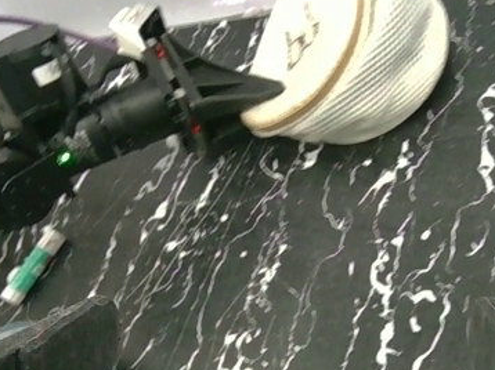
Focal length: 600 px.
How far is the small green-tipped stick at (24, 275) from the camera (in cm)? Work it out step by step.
Actual size ≈ 8.5 cm
Edges: (5, 301), (58, 230)
Size in pixels = sqrt((58 - 5)^2 + (301 - 230)^2) = 89 px
Depth = focal length * actual size / size in pixels = 600 * 8.5 / 89 = 57.3 cm
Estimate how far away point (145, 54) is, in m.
0.528
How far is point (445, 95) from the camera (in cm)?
48.2
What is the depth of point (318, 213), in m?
0.481
